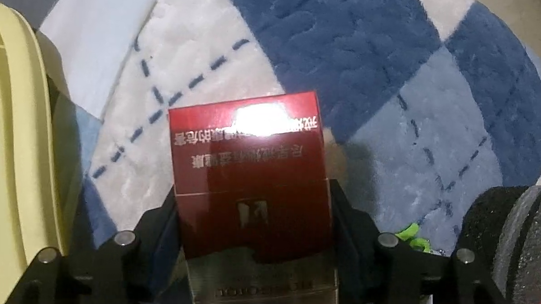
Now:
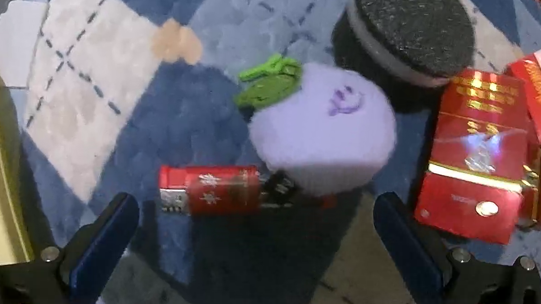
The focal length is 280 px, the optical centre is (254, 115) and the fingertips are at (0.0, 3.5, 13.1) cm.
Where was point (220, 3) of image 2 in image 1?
[387, 129]
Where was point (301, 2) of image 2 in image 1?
[459, 160]
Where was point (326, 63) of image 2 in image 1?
[446, 243]
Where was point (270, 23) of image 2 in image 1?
[424, 181]
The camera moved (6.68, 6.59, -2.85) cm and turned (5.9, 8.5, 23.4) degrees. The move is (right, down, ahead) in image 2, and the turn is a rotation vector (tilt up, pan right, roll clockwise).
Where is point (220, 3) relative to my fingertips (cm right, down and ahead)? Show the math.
Same point in image 1: (387, 129)
Lens distortion: too large to triangulate
Depth ≈ 16.0 cm
Right of the camera ≈ -2.0 cm
Down from the camera ≈ -6.8 cm
Offset = (right, down, depth) - fingertips = (-2.0, -6.8, 16.0) - (0.0, 3.5, 13.1) = (-2.0, -10.3, 2.9) cm
Is that point where the fingertips would close? no
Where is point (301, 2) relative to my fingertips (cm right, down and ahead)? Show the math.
Same point in image 1: (459, 160)
Lens distortion: significant, but it mostly cancels in the depth
Corrected for the turn = (459, 160) rotated by (-5.9, -8.5, -23.4) degrees = (409, 113)
Parallax in y = 113 - 2 = 111 px
Pixels from centre = 113 - 115 = -2 px
Depth = (focal length × move down - pixels from centre × move ahead) / parallax = (280 × 6.59 - (-2) × (-2.85)) / 111 = (1845.2 - 5.7) / 111 = 1839.5 / 111 = 16.6 cm
Right of the camera ≈ 3.0 cm
Down from the camera ≈ -7.2 cm
Offset = (right, down, depth) - fingertips = (3.0, -7.2, 16.6) - (0.0, 3.5, 13.1) = (3.0, -10.7, 3.5) cm
Is that point where the fingertips would close? no
